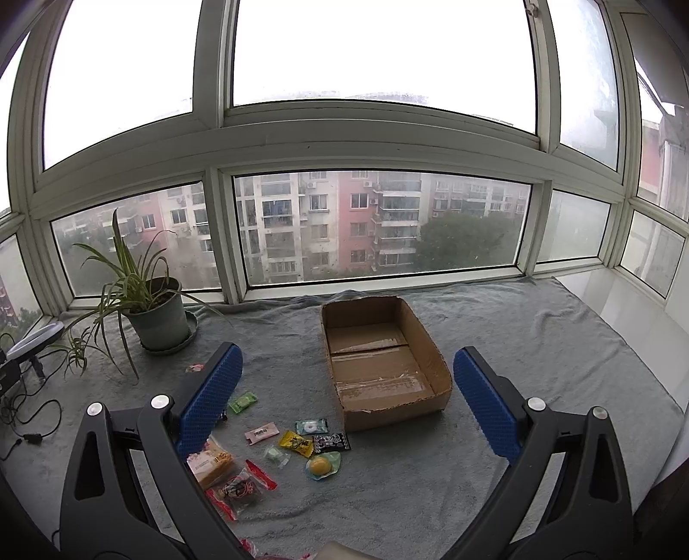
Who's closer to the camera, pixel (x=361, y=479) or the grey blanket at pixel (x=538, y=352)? pixel (x=361, y=479)
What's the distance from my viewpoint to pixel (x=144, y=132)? 381 mm
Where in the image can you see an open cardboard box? (x=379, y=357)
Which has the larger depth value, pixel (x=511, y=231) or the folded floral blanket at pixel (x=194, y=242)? not in this picture
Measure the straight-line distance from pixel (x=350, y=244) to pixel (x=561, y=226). 817 mm
